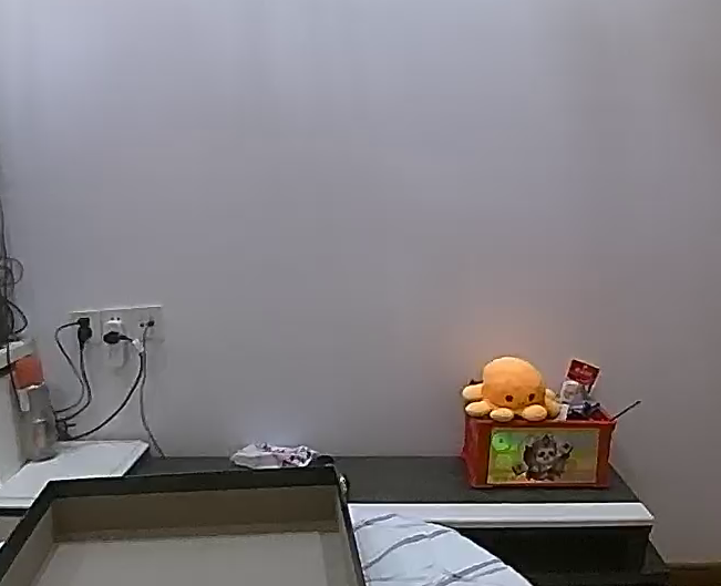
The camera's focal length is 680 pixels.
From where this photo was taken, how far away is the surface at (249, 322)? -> Measured from the camera, the surface at (249, 322) is 164.3cm away.
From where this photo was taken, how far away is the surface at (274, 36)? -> Measured from the camera, the surface at (274, 36) is 156.9cm away.
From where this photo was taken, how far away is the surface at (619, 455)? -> Measured from the camera, the surface at (619, 455) is 166.9cm away.
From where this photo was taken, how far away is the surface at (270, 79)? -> Measured from the camera, the surface at (270, 79) is 157.9cm away.
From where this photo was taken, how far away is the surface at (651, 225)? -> Measured from the camera, the surface at (651, 225) is 160.6cm away.
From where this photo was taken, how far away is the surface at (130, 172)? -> Measured from the camera, the surface at (130, 172) is 160.1cm away.
